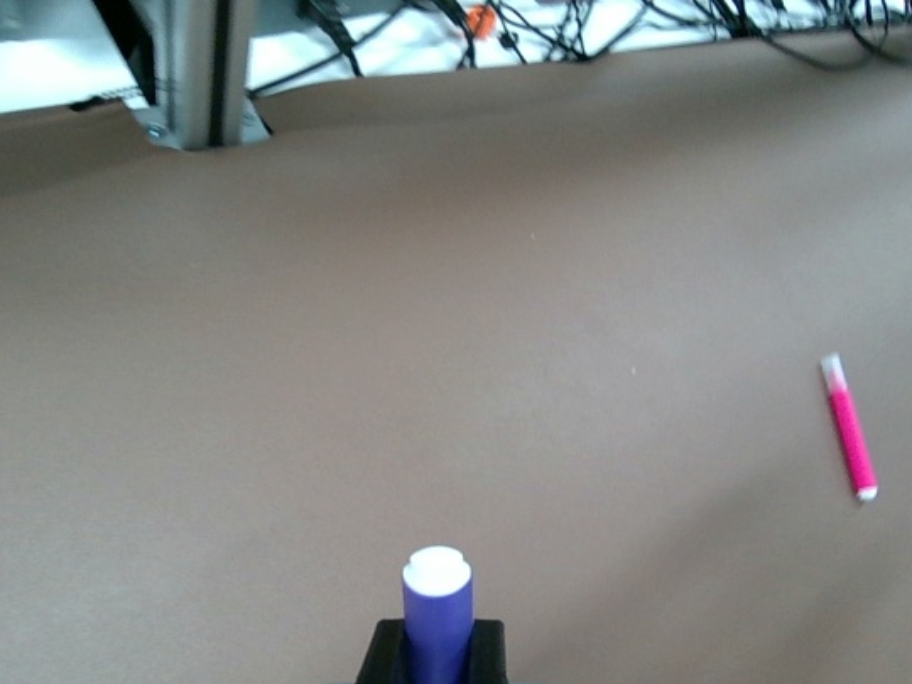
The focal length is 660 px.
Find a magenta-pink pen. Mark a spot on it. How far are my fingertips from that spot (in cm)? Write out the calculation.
Where the fingertips would meet: at (437, 660), depth ≈ 16.4 cm
Magenta-pink pen: at (857, 456), depth ≈ 55.9 cm
Forward = object depth - fingertip depth = 55.9 - 16.4 = 39.5 cm
Right of the fingertips ≈ 33.6 cm
Down from the fingertips ≈ -2.4 cm
Distance = sqrt(forward^2 + right^2 + down^2) = sqrt(39.5^2 + 33.6^2 + (-2.4)^2) = 51.9 cm
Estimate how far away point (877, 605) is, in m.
0.512
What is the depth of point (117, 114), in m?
0.412
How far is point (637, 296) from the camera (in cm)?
53.9
